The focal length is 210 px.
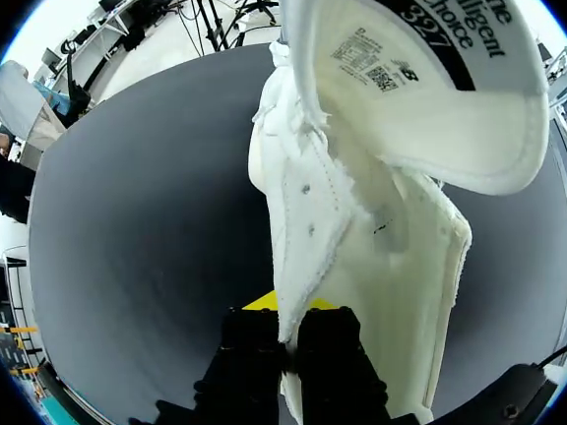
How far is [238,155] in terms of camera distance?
18.9 cm

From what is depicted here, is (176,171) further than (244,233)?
Yes

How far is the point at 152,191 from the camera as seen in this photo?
0.192m

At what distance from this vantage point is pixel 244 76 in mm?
214

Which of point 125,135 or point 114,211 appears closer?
point 114,211

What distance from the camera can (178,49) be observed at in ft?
4.833

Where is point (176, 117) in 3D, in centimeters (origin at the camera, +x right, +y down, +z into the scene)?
(-13.2, -11.5, 21.1)

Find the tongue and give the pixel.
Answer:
(420, 65)

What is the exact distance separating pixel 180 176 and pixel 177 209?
34 mm

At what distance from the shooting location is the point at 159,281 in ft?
0.562

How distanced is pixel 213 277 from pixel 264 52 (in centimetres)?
28.3

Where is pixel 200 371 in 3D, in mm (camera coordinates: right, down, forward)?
(-84, 158, 149)

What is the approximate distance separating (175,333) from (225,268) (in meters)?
0.092

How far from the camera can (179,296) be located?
16.7 cm

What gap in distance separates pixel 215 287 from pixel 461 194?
259mm

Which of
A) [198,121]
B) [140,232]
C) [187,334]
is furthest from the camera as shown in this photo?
[198,121]

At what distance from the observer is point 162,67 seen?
1.422 meters

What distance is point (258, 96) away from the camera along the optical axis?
203 millimetres
